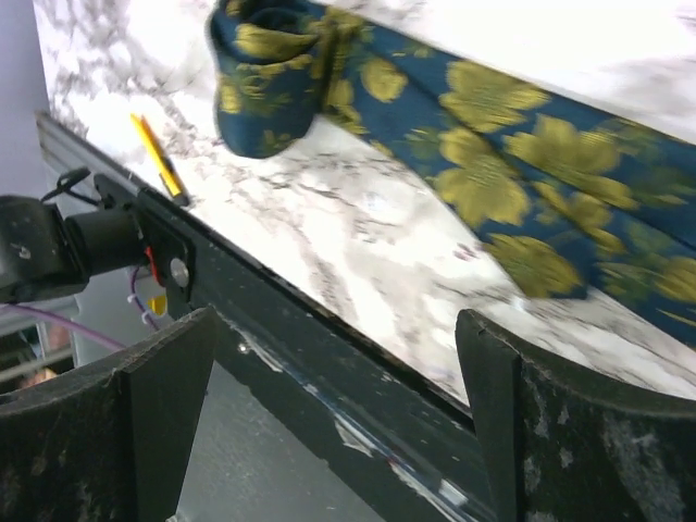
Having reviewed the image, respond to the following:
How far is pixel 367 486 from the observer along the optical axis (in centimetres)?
31.9

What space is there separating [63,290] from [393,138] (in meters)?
0.34

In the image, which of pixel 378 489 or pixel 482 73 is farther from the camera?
pixel 378 489

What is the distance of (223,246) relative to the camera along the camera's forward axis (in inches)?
14.59

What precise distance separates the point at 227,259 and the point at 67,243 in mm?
150

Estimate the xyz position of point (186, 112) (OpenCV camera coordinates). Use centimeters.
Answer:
(-13.3, -12.2, 34.2)

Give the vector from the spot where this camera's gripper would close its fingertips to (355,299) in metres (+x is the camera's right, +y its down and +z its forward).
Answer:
(0.008, 0.003, 0.127)

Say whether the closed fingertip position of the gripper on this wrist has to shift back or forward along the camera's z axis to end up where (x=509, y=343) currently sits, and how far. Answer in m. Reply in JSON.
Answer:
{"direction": "back", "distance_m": 0.043}

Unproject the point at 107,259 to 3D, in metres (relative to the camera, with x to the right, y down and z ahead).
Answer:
(-0.236, -0.005, 0.408)

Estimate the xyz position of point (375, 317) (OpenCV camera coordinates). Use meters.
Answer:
(0.015, 0.033, 0.269)

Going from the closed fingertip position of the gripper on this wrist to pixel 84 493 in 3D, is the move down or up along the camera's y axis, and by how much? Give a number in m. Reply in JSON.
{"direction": "down", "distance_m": 0.022}

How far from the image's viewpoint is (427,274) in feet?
0.77

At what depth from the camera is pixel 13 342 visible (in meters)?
2.20

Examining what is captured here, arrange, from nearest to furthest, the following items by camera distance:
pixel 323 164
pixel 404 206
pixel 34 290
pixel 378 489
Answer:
pixel 404 206, pixel 323 164, pixel 378 489, pixel 34 290

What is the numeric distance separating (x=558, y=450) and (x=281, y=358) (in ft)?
0.97

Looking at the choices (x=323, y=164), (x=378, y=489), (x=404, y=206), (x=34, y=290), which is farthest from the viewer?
(x=34, y=290)

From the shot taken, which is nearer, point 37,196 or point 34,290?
point 34,290

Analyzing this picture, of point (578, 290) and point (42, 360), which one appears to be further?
point (42, 360)

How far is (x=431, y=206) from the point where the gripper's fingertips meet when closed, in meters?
0.10

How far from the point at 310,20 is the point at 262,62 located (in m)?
0.06

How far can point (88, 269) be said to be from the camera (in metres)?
0.39

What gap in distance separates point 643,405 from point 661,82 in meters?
0.13

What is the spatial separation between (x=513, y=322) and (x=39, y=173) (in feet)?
2.27

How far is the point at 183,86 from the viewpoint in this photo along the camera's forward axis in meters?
0.34

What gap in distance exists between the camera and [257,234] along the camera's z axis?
325 millimetres

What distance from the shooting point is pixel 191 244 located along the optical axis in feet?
1.29

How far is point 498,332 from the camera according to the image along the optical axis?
116mm
